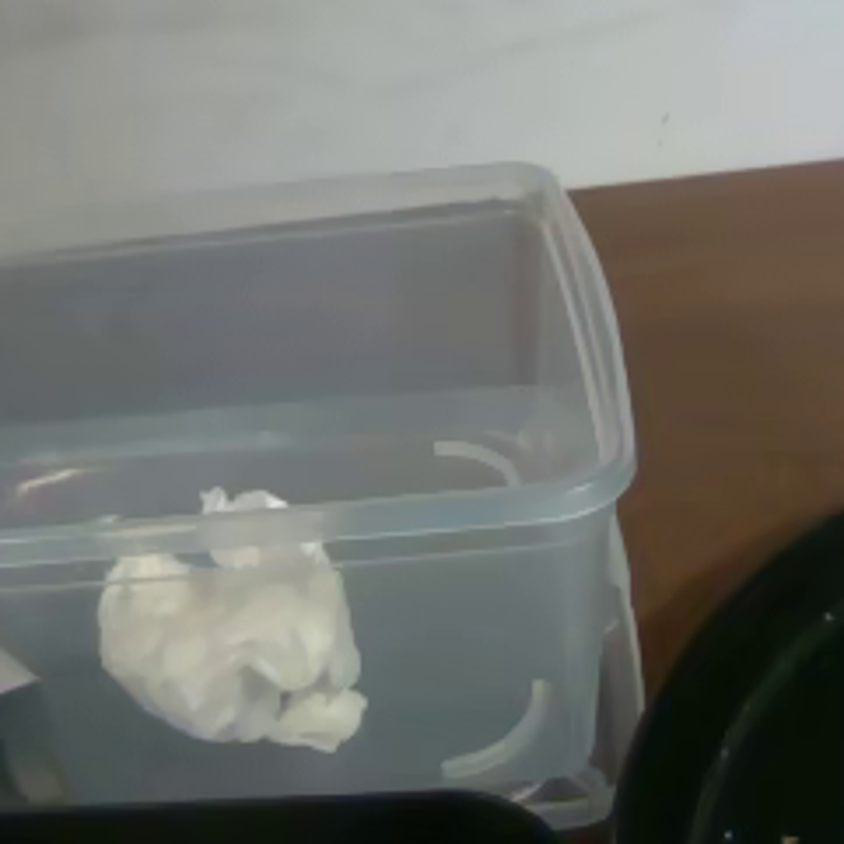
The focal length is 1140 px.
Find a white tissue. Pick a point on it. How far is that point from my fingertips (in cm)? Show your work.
Where the fingertips would meet: at (383, 765), depth ≈ 9.5 cm
White tissue: at (225, 642), depth ≈ 26.8 cm
Forward = object depth - fingertip depth = 26.8 - 9.5 = 17.3 cm
Right of the fingertips ≈ -3.9 cm
Down from the fingertips ≈ 3.2 cm
Straight-line distance = √(forward² + right² + down²) = √(17.3² + (-3.9)² + 3.2²) = 18.0 cm
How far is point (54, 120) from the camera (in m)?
0.59
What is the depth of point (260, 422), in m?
0.44
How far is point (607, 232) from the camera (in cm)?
57.3
